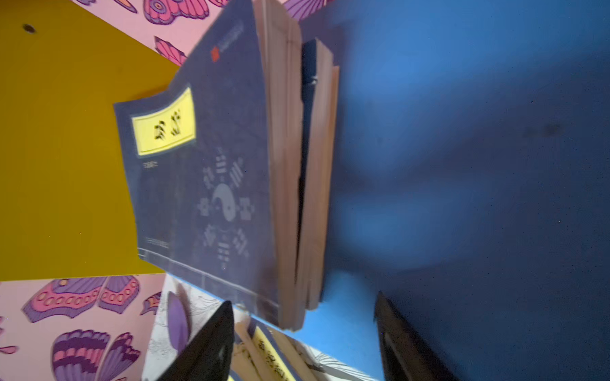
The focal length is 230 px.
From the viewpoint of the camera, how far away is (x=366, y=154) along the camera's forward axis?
0.386 ft

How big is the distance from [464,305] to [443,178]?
1.76 inches

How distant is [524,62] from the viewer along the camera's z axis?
0.084m

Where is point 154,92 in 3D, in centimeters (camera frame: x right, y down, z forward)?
(-15.0, -9.1, 22.6)

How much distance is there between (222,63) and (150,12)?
0.382 metres

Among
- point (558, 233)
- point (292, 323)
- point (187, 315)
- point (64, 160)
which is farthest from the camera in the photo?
point (187, 315)

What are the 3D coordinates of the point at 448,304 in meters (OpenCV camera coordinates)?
(0.053, 0.039, 0.086)

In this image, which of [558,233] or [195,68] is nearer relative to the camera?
[558,233]

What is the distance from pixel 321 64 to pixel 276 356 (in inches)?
12.01

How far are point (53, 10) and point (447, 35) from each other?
0.903 feet

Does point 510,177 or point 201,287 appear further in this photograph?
point 201,287

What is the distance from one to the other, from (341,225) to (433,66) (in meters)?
0.083

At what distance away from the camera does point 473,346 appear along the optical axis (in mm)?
80

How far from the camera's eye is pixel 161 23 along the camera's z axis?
379 millimetres

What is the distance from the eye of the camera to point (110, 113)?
19.9 cm

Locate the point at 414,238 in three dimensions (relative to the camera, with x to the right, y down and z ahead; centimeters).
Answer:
(4.6, 1.9, 9.7)

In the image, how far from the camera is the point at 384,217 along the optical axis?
10.7cm

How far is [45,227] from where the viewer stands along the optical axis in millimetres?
168

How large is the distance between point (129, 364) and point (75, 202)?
0.590 m

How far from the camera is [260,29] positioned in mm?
91

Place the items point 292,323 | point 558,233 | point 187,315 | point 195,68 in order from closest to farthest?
point 558,233 → point 292,323 → point 195,68 → point 187,315

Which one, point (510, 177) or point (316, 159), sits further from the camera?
point (316, 159)

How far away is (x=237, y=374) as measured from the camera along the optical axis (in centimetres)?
27.2
